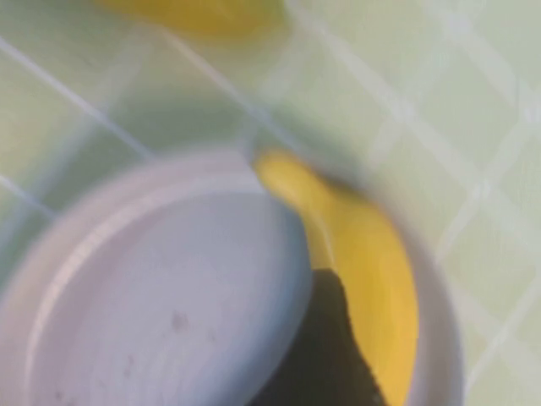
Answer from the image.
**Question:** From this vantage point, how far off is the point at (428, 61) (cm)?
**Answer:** About 21.6 cm from the camera.

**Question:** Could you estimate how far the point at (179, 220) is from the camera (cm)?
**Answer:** Around 19.5 cm.

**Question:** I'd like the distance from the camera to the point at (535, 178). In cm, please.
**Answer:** The camera is 23.0 cm from the point at (535, 178).

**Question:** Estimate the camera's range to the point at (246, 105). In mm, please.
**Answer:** Estimated at 205 mm.

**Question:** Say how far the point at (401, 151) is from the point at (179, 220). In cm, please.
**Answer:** About 9.9 cm.

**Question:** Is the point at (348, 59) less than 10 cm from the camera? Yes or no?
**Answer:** no

